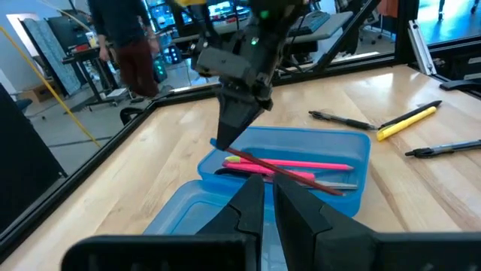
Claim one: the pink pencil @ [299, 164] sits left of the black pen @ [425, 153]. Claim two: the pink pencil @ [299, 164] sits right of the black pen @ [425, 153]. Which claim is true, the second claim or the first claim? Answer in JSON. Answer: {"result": "the first claim"}
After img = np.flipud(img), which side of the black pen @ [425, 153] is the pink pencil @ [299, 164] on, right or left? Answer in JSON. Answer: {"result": "left"}
